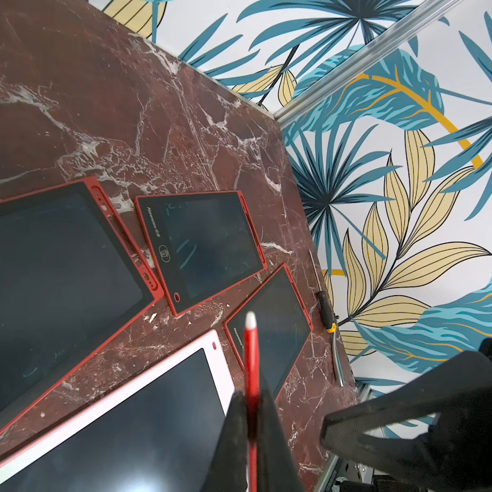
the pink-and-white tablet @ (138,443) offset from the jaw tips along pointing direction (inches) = 3.4
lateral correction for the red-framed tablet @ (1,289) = left
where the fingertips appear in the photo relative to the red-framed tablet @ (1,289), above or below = below
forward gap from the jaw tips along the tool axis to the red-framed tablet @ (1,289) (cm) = 11.2
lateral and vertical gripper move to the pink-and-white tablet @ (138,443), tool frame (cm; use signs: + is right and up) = [-10.4, -18.0]
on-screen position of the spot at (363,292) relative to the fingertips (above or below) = above
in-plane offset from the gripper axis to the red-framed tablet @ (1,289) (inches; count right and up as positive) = [-7.6, -1.4]
